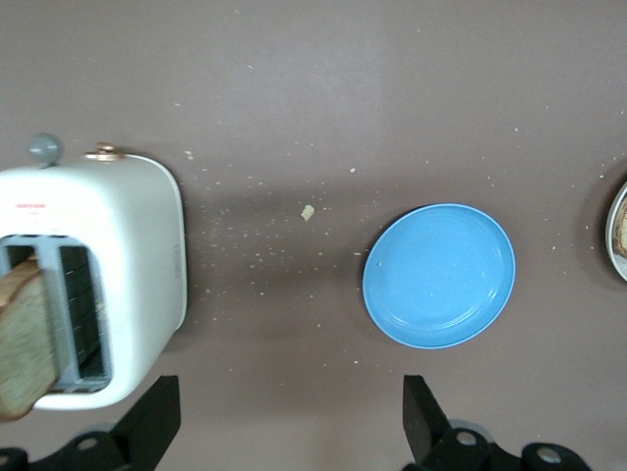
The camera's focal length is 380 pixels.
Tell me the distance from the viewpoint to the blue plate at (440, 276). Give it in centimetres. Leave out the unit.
50.3
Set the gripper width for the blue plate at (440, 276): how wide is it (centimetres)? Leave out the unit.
19.9
